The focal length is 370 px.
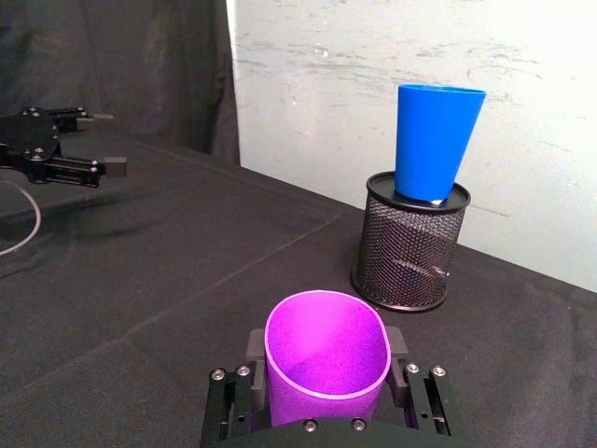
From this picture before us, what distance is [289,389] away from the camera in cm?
13.3

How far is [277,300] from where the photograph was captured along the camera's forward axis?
320 mm

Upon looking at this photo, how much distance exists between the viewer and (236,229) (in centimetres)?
43.4

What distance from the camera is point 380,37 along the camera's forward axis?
2.265 ft

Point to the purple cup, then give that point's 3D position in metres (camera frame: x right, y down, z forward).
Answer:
(326, 357), at (0.014, 0.064, 0.176)

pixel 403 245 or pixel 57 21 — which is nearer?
pixel 403 245

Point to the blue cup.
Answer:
[434, 142]

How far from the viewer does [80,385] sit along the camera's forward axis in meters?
0.23

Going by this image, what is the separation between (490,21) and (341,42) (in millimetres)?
285

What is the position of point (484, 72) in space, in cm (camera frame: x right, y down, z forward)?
(30.2, -24.7, 58.9)

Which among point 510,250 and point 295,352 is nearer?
point 295,352

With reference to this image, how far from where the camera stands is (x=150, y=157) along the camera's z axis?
670 millimetres

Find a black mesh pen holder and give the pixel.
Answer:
[409,242]

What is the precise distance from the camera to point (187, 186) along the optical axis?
551 mm

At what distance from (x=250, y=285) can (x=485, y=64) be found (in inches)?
20.80

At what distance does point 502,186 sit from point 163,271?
563mm

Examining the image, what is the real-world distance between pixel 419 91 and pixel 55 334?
314 millimetres

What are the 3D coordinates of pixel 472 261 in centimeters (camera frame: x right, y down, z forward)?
(18.9, 4.0, 39.6)

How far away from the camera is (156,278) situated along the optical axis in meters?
0.34

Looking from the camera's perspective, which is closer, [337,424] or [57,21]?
[337,424]
